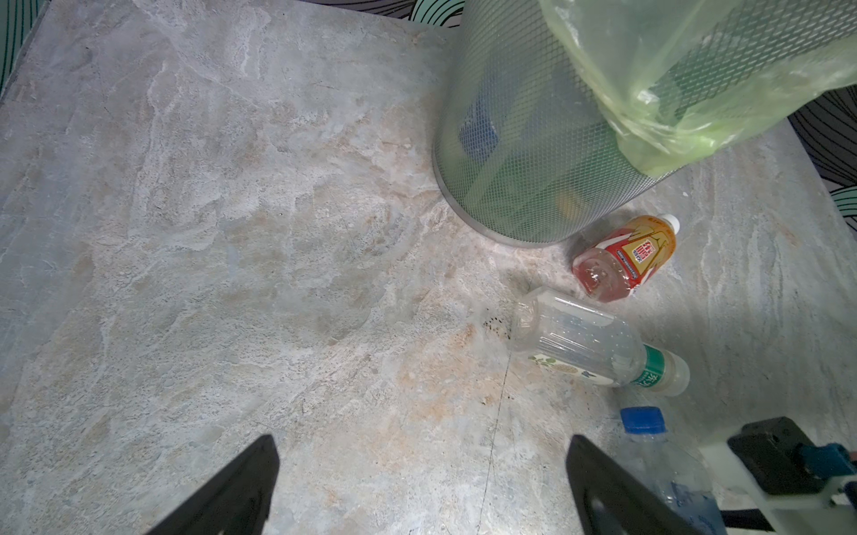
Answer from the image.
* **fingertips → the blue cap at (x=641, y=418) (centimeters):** 28
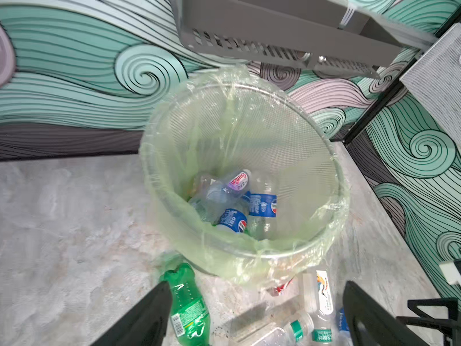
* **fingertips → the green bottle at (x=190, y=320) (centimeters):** 31
